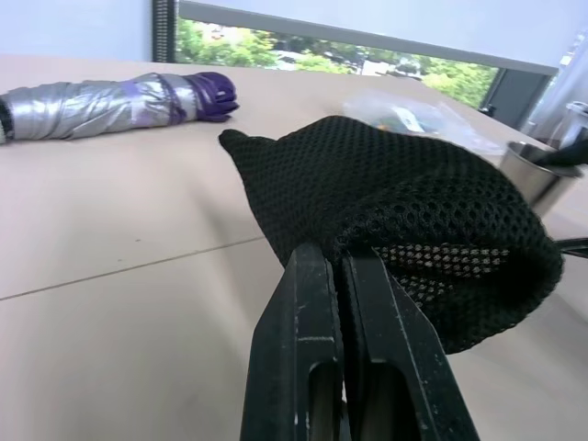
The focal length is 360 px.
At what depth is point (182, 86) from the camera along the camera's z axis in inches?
13.98

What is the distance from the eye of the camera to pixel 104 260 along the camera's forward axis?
208 millimetres

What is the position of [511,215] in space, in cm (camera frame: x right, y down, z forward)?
(5.4, -0.2, 9.0)

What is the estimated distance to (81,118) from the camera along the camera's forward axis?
294 mm

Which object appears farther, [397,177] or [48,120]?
[48,120]

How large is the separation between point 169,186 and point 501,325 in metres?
0.246

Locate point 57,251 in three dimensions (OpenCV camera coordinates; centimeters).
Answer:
(-13.6, 1.6, 20.6)

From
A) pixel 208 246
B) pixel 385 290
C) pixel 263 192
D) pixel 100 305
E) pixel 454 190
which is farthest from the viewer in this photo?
pixel 208 246

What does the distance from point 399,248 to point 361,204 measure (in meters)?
0.016

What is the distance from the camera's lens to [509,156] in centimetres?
28.3

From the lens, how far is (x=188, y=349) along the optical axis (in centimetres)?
17.4

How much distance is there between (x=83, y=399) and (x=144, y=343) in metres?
0.033

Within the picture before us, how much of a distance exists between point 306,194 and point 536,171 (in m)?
0.229

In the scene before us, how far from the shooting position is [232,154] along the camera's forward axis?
171 mm

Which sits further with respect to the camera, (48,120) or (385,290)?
(48,120)

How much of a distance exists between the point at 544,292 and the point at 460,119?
0.547m

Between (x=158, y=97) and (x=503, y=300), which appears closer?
(x=503, y=300)

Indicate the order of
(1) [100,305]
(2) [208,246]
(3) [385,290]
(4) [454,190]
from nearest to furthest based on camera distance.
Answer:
(3) [385,290] < (4) [454,190] < (1) [100,305] < (2) [208,246]

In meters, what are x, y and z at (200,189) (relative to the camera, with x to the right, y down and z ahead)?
(-0.074, -0.026, 0.288)

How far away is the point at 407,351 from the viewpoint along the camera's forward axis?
59mm

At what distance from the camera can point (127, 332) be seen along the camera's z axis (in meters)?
0.174

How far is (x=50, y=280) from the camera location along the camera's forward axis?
0.619 ft
